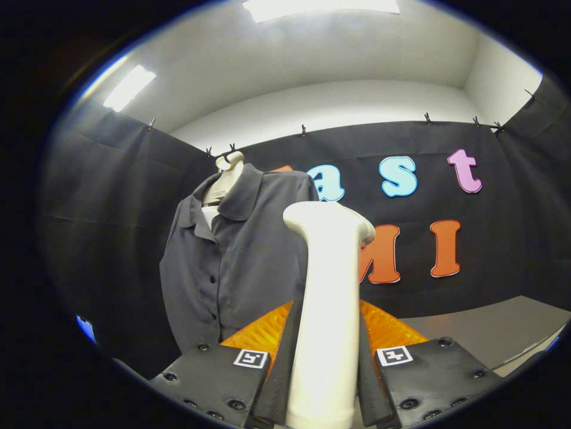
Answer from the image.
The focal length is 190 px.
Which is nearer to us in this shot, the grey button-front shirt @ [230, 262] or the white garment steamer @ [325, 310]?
The white garment steamer
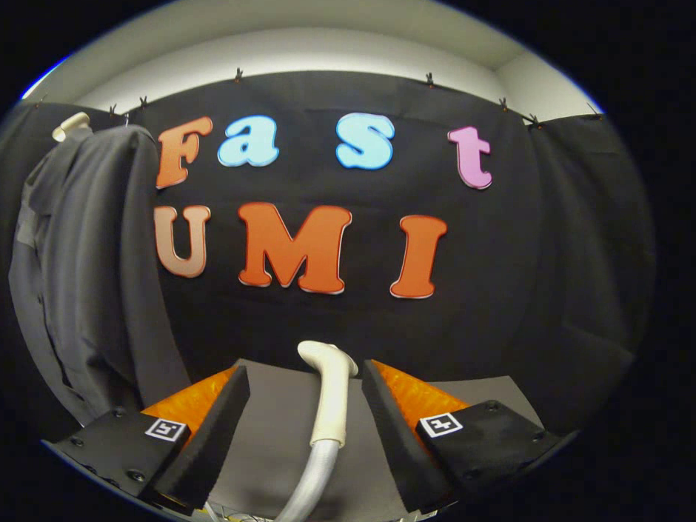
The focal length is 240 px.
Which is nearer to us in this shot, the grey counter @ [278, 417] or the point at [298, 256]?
The grey counter @ [278, 417]
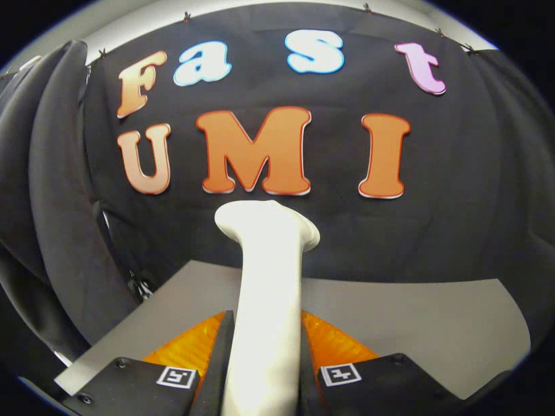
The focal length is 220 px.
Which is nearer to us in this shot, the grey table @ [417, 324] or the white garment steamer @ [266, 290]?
The white garment steamer
